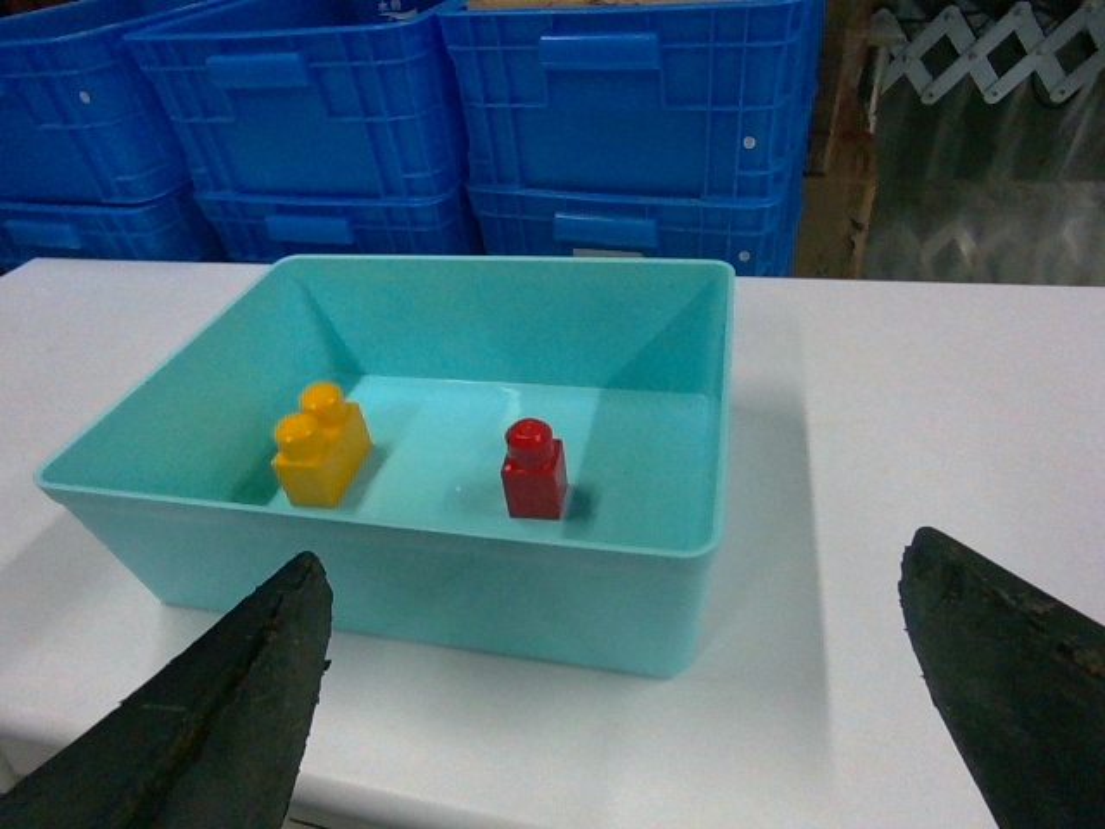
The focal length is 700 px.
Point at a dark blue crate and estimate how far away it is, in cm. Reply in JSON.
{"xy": [612, 99], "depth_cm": 60.2}
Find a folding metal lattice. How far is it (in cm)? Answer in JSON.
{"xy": [1041, 47], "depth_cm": 118.2}
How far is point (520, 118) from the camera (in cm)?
64.3
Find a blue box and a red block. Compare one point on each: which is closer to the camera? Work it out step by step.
Blue box: at (289, 95), depth ~ 65.5 cm
Red block: at (536, 475), depth ~ 38.7 cm
Compare the depths: 38.7 < 65.5
Closer to the camera: red block
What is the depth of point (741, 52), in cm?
54.6
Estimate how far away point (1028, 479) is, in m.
0.413
